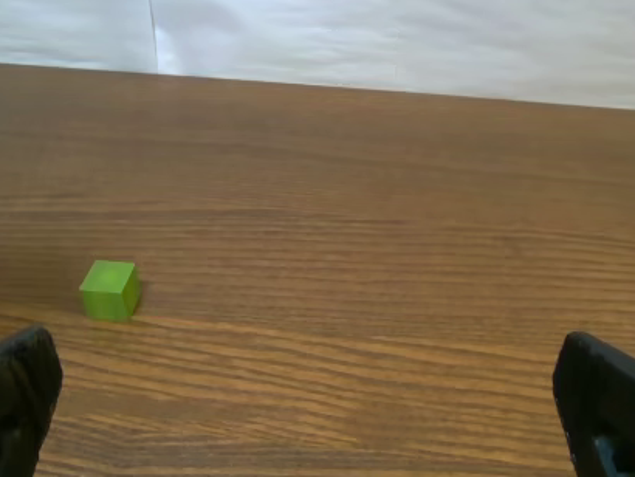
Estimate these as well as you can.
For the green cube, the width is 34 mm.
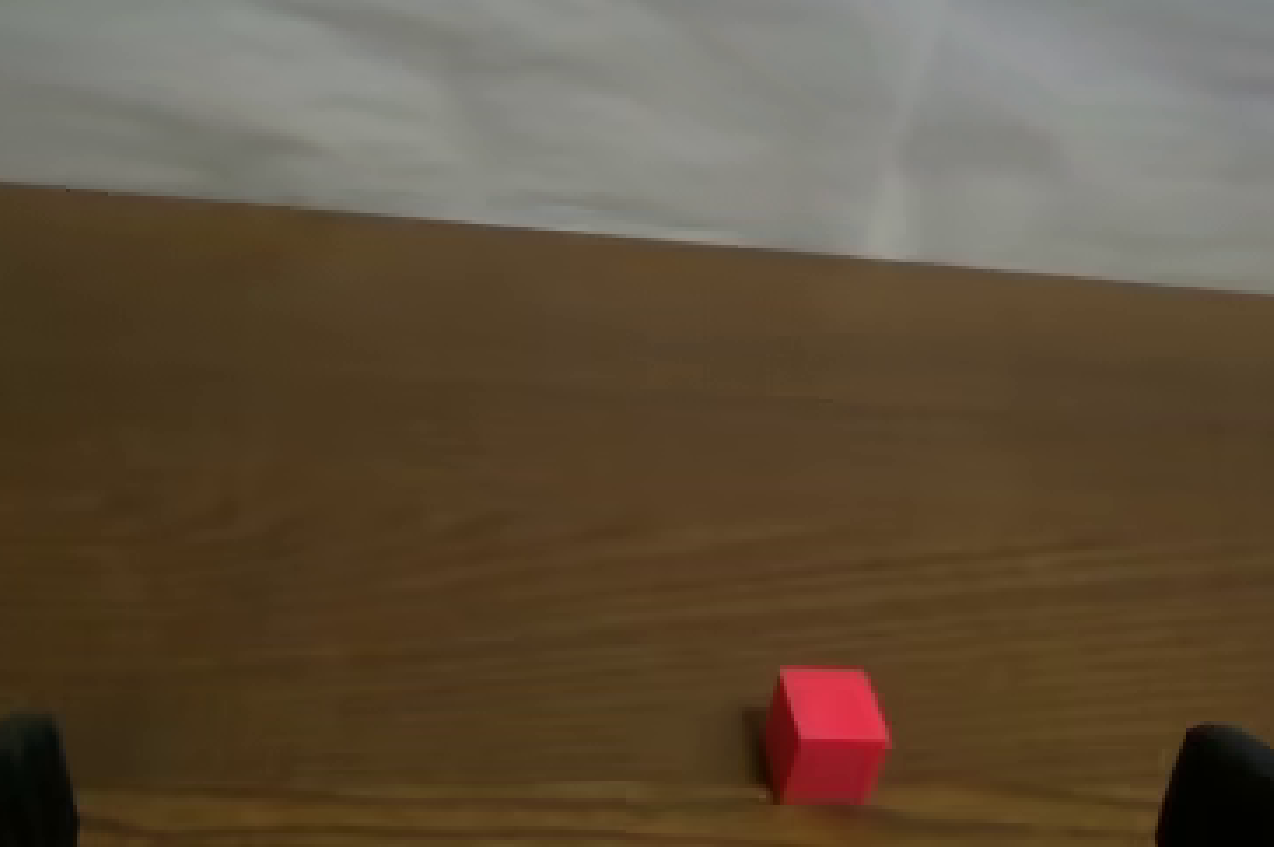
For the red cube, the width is 33 mm.
